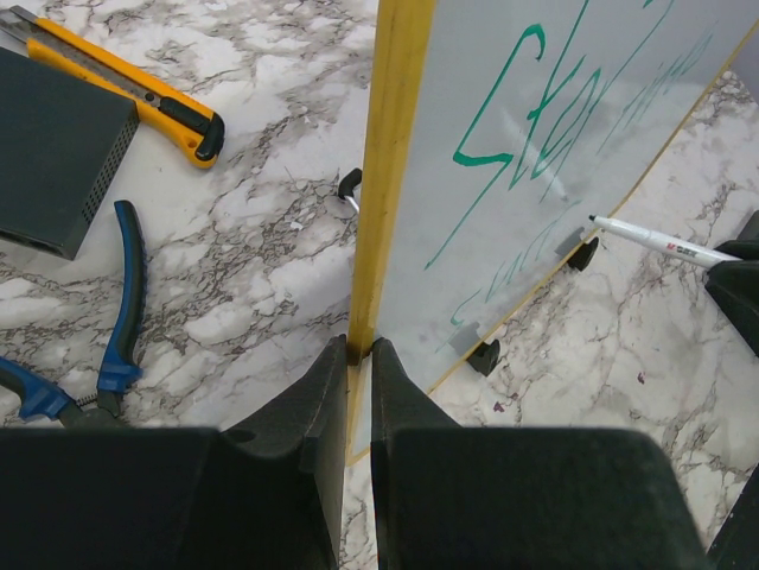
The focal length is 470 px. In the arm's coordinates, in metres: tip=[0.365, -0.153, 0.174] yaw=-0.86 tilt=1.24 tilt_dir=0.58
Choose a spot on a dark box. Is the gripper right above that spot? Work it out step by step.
Dark box: at (52, 147)
Spot straight below the gripper: (362, 349)
Gap right in the image ≈ -0.141 m
Gap up in the image ≈ 0.126 m
Image right, in the arm's axes = (cos(yaw), sin(yaw)) = (cos(-0.86), sin(-0.86)) = (0.652, -0.758)
Image up, in the arm's axes = (-sin(yaw), cos(yaw)) = (0.758, 0.652)
Move = gap right × image right + gap up × image up = -0.141 × (0.652, -0.758) + 0.126 × (0.758, 0.652) = (0.004, 0.189) m
Target = tip + move = (0.365, -0.153) + (0.004, 0.189) = (0.369, 0.036) m
Length of the move = √(0.004² + 0.189²) = 0.189 m
Lined up (within 0.02 m)? 0.189 ≥ 0.02, so no
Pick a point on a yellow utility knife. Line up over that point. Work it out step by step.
Yellow utility knife: at (129, 89)
Spot straight below the gripper: (362, 349)
Gap right in the image ≈ -0.112 m
Gap up in the image ≈ 0.181 m
Image right, in the arm's axes = (cos(yaw), sin(yaw)) = (cos(-0.86), sin(-0.86)) = (0.652, -0.758)
Image up, in the arm's axes = (-sin(yaw), cos(yaw)) = (0.758, 0.652)
Move = gap right × image right + gap up × image up = -0.112 × (0.652, -0.758) + 0.181 × (0.758, 0.652) = (0.064, 0.203) m
Target = tip + move = (0.365, -0.153) + (0.064, 0.203) = (0.429, 0.050) m
Length of the move = √(0.064² + 0.203²) = 0.213 m
Lined up to begin with (within 0.02 m)? 0.213 ≥ 0.02, so no
